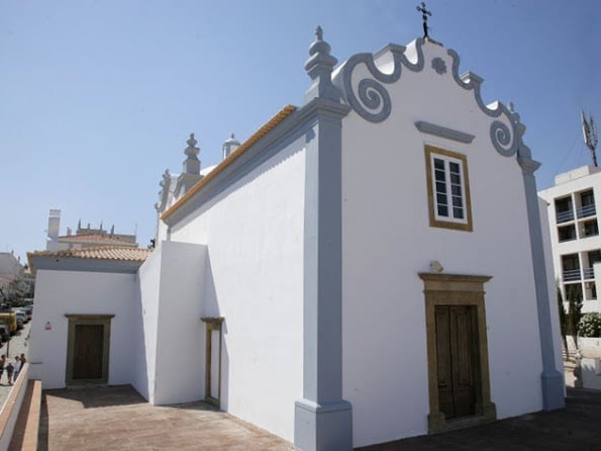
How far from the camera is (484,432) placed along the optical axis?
7225 mm

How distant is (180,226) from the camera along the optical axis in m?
13.8

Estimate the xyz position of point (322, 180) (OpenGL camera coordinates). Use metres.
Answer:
(0.33, 0.67, -6.73)

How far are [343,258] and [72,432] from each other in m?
5.38

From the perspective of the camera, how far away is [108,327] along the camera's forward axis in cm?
1334

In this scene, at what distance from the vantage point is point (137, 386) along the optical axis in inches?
473

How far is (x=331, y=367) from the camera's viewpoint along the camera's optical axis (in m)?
6.28

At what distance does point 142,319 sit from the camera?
1198cm

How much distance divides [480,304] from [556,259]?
86.9ft

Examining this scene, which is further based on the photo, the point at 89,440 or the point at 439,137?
the point at 439,137

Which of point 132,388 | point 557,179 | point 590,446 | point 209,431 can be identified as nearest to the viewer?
point 590,446

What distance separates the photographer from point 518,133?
9842 millimetres

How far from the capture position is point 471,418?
764 cm

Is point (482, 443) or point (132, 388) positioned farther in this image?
point (132, 388)

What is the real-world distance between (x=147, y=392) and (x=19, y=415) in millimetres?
2712

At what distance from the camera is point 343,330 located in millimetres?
6565

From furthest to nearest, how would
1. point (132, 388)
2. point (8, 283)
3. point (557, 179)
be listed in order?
point (8, 283)
point (557, 179)
point (132, 388)

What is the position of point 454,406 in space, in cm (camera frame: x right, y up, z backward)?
(263, -308, -772)

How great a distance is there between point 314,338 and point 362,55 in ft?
15.3

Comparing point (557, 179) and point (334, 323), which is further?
point (557, 179)

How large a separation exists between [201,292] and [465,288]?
5.94 meters

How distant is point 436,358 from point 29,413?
741 cm

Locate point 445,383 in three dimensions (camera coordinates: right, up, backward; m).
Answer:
(2.48, -2.69, -7.70)
